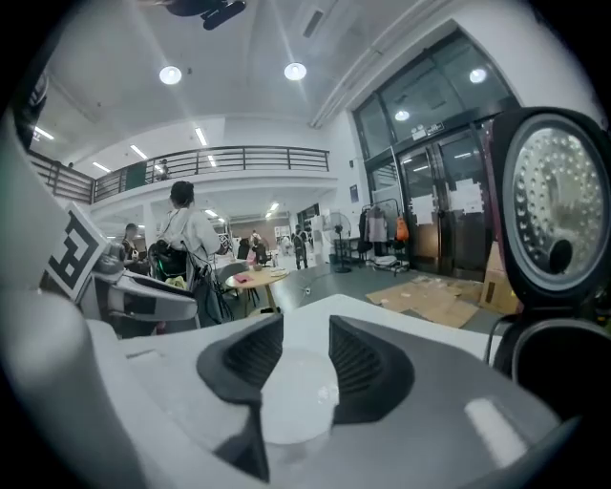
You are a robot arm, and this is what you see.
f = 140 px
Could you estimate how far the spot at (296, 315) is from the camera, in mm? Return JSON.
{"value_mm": 547}
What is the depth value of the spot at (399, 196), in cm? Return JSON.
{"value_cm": 271.9}
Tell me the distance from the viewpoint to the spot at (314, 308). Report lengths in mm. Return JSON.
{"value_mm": 580}
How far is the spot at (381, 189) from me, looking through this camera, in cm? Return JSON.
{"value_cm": 316.8}
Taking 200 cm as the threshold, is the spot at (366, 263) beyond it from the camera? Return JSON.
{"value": true}
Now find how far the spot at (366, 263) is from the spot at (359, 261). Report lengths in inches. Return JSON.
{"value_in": 8.0}
